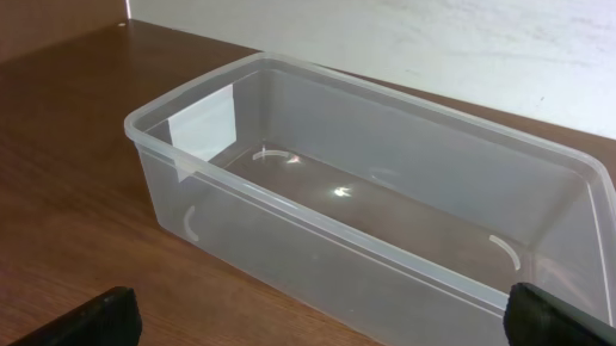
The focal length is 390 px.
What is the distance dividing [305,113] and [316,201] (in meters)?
0.09

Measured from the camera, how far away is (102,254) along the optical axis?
29.9 cm

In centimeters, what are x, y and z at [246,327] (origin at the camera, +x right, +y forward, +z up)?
(-4.1, 26.3, -10.4)

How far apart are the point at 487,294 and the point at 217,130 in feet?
0.86

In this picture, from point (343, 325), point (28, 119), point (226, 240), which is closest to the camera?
point (343, 325)

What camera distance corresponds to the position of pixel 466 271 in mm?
317

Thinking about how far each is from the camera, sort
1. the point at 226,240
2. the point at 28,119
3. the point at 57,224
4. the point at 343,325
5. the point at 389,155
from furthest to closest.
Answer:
the point at 28,119, the point at 389,155, the point at 57,224, the point at 226,240, the point at 343,325

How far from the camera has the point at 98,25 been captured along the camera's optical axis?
66.5cm

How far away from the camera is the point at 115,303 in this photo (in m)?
0.09

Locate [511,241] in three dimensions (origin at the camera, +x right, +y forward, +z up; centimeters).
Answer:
(18.9, 34.9, -6.4)

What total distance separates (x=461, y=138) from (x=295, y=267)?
0.18 meters

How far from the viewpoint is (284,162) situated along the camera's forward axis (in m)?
0.41

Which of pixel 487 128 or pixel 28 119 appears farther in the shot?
pixel 28 119

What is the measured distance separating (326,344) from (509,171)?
205mm

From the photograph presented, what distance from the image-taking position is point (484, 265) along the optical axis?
0.33 meters

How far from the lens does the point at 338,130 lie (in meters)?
0.39

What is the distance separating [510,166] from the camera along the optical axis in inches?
12.46

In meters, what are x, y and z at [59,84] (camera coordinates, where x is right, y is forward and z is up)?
(-0.315, 0.502, 0.113)

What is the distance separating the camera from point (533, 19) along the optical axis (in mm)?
495

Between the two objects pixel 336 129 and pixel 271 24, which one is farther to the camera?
pixel 271 24

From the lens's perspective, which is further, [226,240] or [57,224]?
[57,224]

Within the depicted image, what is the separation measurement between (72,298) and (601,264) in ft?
1.13

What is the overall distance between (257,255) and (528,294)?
224 millimetres
